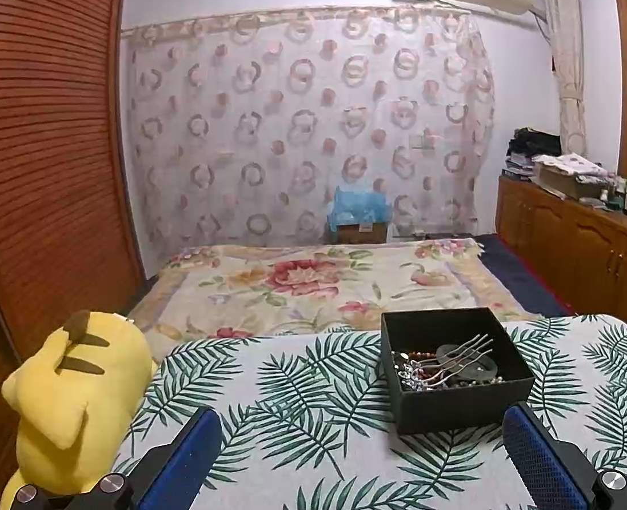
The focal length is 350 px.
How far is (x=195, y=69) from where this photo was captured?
186.4 centimetres

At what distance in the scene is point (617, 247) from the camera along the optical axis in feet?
3.64

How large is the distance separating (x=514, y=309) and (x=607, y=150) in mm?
1453

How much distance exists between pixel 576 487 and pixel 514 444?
0.04 metres

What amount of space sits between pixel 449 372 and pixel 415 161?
6.515 feet

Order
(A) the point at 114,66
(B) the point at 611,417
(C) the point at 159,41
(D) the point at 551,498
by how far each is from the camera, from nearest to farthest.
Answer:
(D) the point at 551,498 → (B) the point at 611,417 → (A) the point at 114,66 → (C) the point at 159,41

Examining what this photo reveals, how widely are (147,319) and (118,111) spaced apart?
78.6 cm

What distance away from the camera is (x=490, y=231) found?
2276 mm

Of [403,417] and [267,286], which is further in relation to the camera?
[267,286]

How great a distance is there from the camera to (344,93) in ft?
6.47

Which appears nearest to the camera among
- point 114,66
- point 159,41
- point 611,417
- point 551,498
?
point 551,498

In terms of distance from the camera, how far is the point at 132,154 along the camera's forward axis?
200.7cm

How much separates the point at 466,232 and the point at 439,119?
77.2 cm

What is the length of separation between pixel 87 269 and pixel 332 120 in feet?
5.23

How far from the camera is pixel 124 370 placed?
577mm

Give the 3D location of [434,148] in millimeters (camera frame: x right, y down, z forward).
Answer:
(733, -690, 2063)

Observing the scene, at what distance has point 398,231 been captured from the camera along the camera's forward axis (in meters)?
2.23

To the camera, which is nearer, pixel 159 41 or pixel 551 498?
pixel 551 498

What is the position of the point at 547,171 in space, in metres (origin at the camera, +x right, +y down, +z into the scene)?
(1.264, -0.519, 1.604)

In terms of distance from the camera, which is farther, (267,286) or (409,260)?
(409,260)

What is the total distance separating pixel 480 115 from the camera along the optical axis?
1971 millimetres

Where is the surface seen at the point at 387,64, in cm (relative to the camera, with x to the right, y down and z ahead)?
(40.1, -118.2, 190.3)

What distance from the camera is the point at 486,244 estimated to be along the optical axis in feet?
4.79
